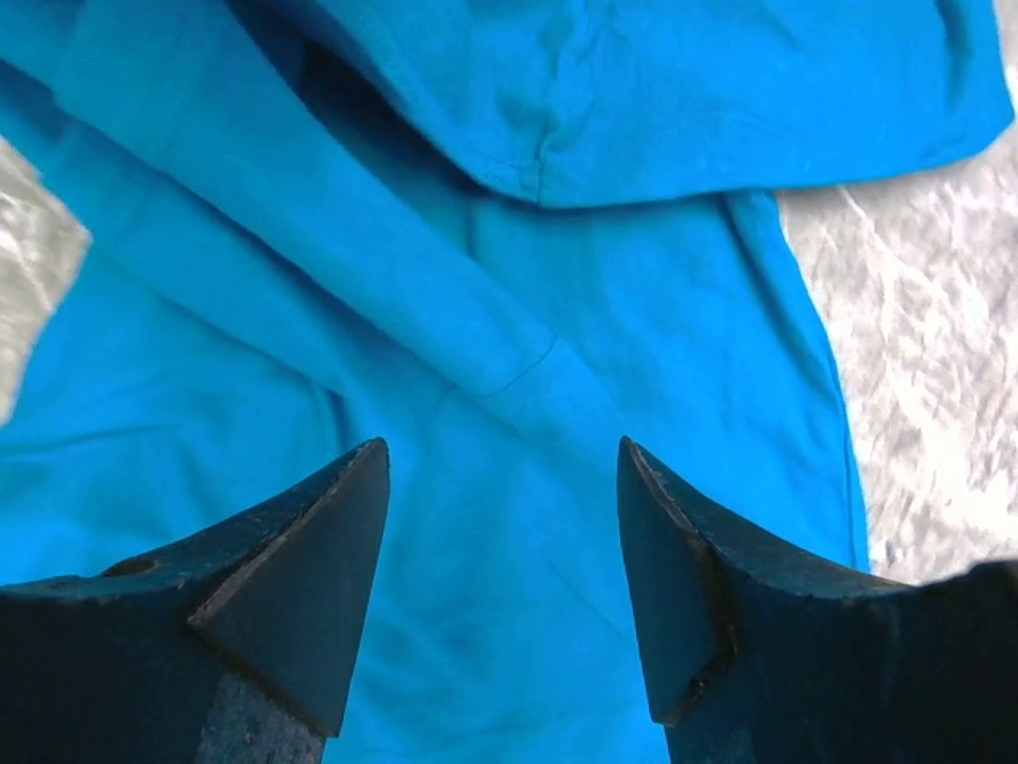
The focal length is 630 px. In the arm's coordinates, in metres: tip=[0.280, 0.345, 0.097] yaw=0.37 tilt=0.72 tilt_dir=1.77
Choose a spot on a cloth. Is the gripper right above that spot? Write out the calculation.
Cloth: at (465, 231)
Where the gripper would land: (479, 402)
Gap right in the image ~ -0.004 m
Gap up in the image ~ 0.057 m
Image right, in the arm's axes = (cos(yaw), sin(yaw)) = (cos(0.37), sin(0.37)) = (0.932, 0.362)
Image up, in the arm's axes = (-sin(yaw), cos(yaw)) = (-0.362, 0.932)
Move = gap right * image right + gap up * image up = -0.004 * (0.932, 0.362) + 0.057 * (-0.362, 0.932) = (-0.024, 0.052) m
New position = tip + move = (0.280, 0.345) + (-0.024, 0.052) = (0.256, 0.397) m
Length of the move = sqrt((-0.024)**2 + 0.052**2) = 0.057 m
Lined up (within 0.02 m)? 0.057 >= 0.02, so no
